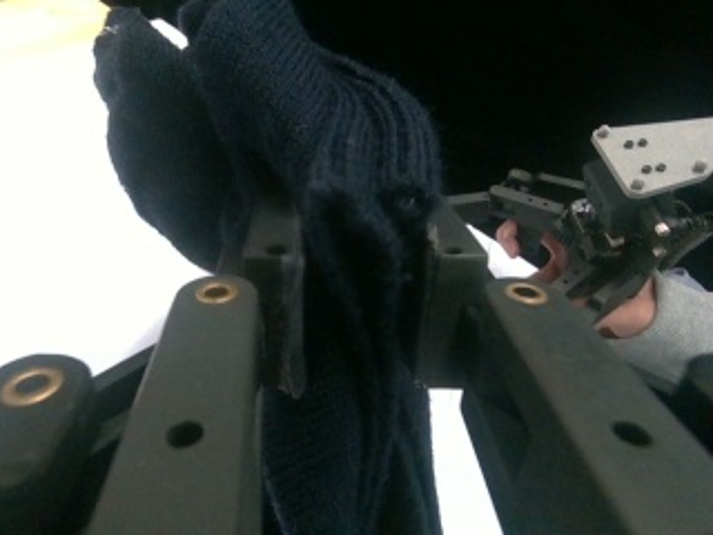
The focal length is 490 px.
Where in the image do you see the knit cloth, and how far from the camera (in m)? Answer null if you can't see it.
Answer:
(342, 168), 0.091 m
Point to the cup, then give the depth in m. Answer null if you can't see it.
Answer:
null
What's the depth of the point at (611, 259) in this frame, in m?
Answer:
0.307 m
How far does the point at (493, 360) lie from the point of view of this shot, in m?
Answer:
0.078 m
